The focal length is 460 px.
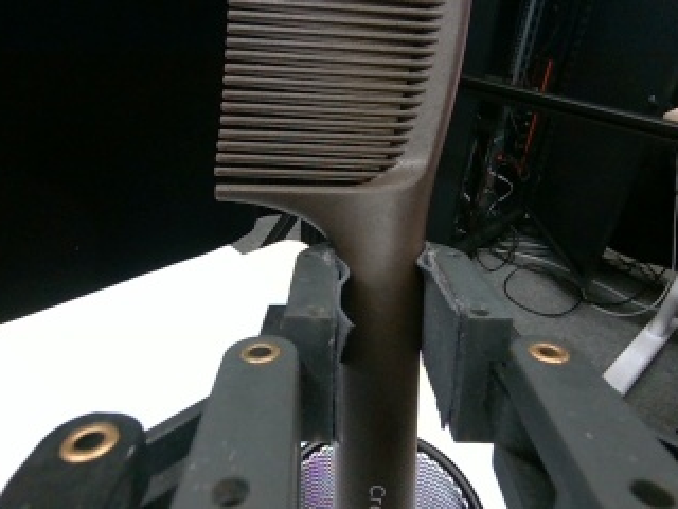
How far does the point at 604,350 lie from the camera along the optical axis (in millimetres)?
1392

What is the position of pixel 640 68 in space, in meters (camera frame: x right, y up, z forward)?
(0.838, 0.515, 1.264)

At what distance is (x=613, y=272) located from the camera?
1.759 m

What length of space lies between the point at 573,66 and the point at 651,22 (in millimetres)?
385

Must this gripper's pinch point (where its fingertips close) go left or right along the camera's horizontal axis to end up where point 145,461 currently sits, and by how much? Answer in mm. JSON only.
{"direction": "left", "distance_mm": 35}

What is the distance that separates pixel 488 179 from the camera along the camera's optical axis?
175.0 centimetres

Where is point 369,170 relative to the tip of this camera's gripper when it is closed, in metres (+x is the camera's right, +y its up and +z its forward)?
(-0.003, 0.024, -0.017)

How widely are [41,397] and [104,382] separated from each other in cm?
4.4

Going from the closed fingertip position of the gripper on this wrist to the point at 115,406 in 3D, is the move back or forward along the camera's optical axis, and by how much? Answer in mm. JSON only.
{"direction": "forward", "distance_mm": 228}

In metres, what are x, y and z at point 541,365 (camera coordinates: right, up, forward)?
(0.029, -0.016, 0.065)

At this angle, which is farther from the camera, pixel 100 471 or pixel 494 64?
pixel 494 64

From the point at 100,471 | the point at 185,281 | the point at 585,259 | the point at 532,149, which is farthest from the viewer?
the point at 532,149

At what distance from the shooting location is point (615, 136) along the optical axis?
53.73 inches

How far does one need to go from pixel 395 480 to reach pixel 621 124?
909mm

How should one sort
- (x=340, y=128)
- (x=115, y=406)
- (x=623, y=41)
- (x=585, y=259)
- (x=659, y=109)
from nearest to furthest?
1. (x=340, y=128)
2. (x=115, y=406)
3. (x=659, y=109)
4. (x=623, y=41)
5. (x=585, y=259)

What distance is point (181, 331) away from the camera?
1.357 feet

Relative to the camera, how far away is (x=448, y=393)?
80 mm

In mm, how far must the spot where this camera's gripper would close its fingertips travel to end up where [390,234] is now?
21

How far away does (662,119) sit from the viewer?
30.72 inches

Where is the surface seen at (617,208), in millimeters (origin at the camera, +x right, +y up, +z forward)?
(829, 136, 1361)

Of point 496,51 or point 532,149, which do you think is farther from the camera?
point 532,149

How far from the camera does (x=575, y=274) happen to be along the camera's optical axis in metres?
1.561

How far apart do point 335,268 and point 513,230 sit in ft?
6.615

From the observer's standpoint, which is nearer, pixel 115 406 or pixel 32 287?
pixel 115 406

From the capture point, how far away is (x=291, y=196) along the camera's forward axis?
0.308 ft

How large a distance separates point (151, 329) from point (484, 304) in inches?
15.44
